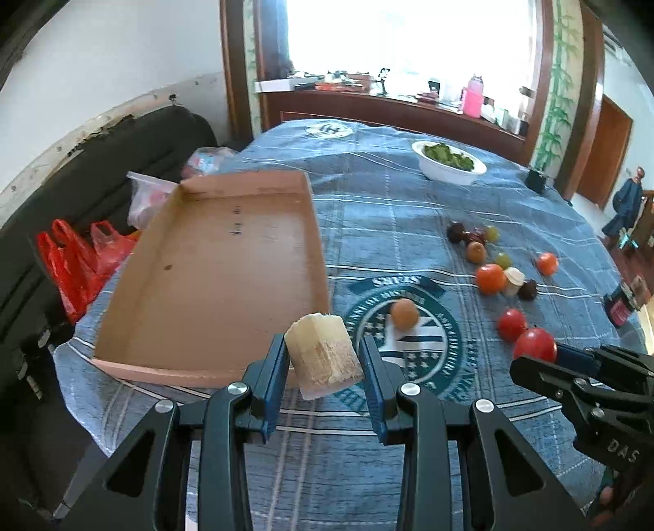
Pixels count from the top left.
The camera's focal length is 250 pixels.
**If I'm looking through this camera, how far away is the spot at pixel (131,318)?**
19.9 cm, roughly.

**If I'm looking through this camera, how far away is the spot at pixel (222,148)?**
89.3 cm, roughly.

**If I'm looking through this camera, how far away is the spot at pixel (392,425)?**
6.7 cm, roughly.

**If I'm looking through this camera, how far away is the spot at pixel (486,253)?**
29.0 cm, roughly.

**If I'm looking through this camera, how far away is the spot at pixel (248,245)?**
28.4 cm, roughly.

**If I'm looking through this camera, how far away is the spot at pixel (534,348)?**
10.6 cm, roughly.

